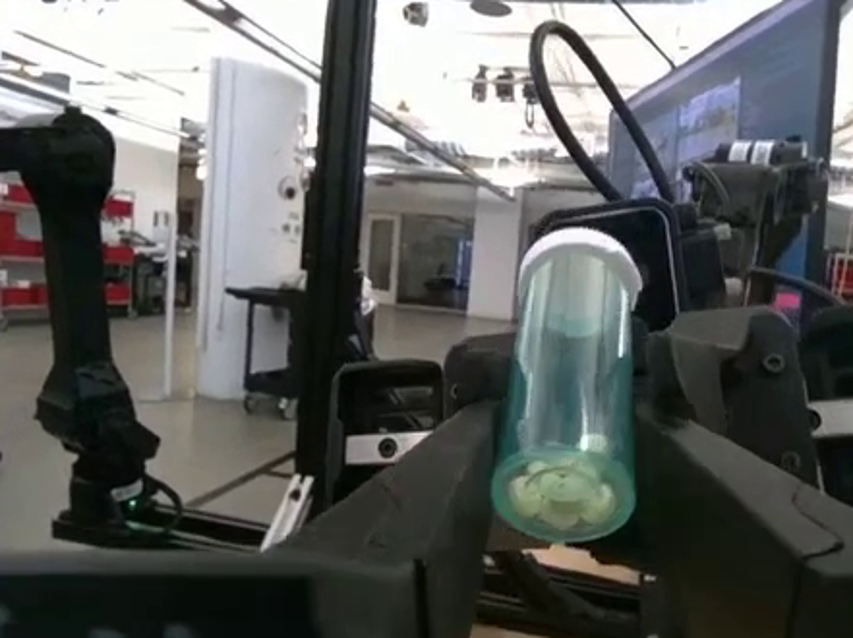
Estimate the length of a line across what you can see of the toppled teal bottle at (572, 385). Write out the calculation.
Physical size ~ 2.0 cm
Endpoints: (509, 383), (630, 387)
Size in the image = sqrt((630 - 509)**2 + (387 - 383)**2) = 121 px
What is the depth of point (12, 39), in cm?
470.4
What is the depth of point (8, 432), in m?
3.245
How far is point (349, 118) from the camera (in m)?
0.535
